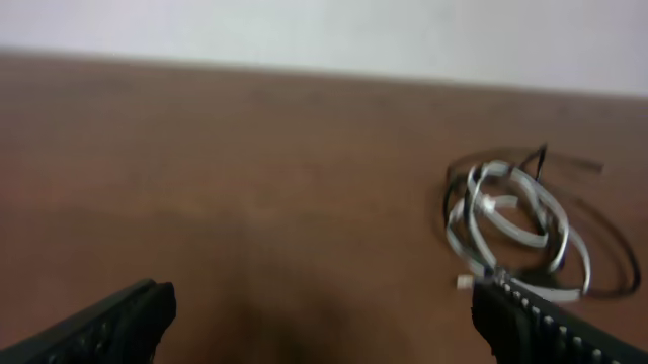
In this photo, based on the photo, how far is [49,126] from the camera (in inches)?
14.82

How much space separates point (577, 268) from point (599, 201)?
0.13 metres

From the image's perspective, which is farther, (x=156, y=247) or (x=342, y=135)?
(x=342, y=135)

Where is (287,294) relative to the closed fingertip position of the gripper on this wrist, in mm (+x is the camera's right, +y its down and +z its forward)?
(-29, 51, 153)

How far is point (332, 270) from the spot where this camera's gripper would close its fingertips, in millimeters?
179

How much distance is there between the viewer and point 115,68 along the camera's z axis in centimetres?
50.7

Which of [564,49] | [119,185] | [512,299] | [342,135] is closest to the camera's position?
[512,299]

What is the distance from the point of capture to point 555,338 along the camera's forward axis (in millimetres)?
69

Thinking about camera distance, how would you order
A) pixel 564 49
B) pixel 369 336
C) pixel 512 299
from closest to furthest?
pixel 512 299, pixel 369 336, pixel 564 49

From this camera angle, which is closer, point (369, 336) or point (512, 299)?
point (512, 299)

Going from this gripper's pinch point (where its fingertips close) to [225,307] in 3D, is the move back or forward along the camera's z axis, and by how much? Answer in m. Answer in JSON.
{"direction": "forward", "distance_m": 0.140}

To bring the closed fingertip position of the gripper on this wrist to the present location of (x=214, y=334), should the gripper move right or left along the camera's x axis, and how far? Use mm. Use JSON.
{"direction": "left", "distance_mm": 75}

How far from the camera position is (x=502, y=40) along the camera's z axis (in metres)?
0.58

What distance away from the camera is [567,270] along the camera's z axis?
0.971 feet

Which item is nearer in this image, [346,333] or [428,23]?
[346,333]

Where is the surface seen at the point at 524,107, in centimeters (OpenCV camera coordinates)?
(34.2, -13.0, 56.2)

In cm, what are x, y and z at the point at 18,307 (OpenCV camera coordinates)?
(-20.7, 8.4, 21.9)

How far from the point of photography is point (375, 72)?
0.59 metres

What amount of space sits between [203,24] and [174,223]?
373mm

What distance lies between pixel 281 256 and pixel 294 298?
0.132 feet

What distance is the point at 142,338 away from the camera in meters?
0.09

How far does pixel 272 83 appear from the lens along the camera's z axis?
52.3 cm

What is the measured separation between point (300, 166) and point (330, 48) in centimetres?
28.4

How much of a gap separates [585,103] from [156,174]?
0.73 m

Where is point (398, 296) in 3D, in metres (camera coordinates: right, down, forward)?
(0.056, 0.089, 0.257)

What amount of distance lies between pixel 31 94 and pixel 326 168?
1.315 ft

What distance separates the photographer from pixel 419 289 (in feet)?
0.87
